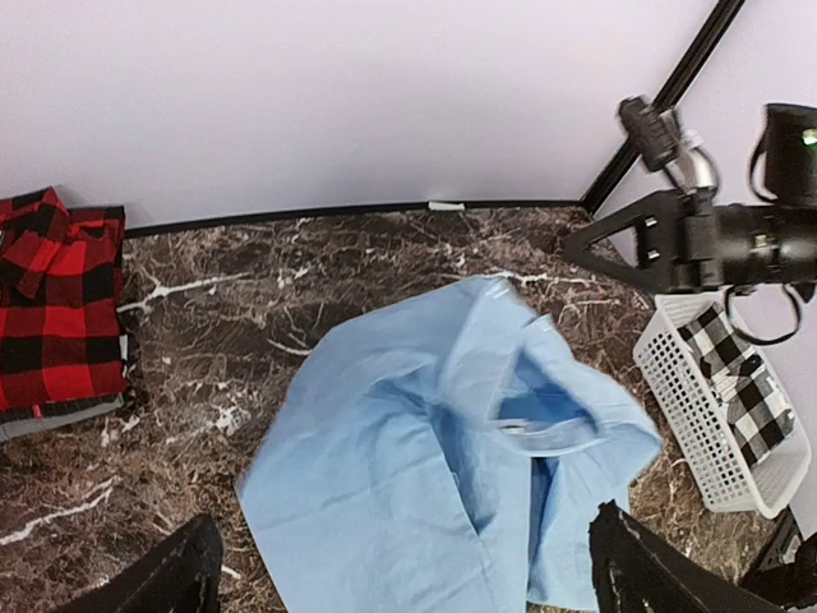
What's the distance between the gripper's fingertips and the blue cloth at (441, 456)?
Around 285 millimetres, I'd say.
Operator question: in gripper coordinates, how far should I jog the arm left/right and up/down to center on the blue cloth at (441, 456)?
The gripper should go 34 millimetres to the right and 179 millimetres down.
